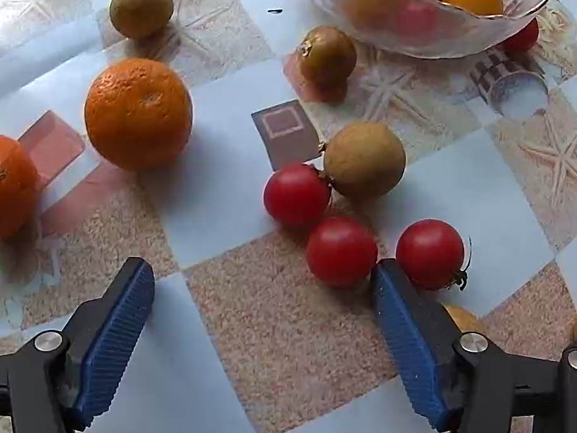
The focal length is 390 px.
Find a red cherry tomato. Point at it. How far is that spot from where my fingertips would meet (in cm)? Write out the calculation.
Where the fingertips would meet: at (260, 263), depth ≈ 13.1 cm
Red cherry tomato: at (340, 244), depth ≈ 11.0 cm
Ahead = object depth - fingertip depth = 11.0 - 13.1 = -2.1 cm
Right of the fingertips ≈ 2.3 cm
Down from the fingertips ≈ -1.1 cm
Distance = √(ahead² + right² + down²) = √((-2.1)² + 2.3² + (-1.1)²) = 3.3 cm
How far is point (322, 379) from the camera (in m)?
0.110
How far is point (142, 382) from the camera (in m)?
0.108
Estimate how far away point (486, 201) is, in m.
0.133
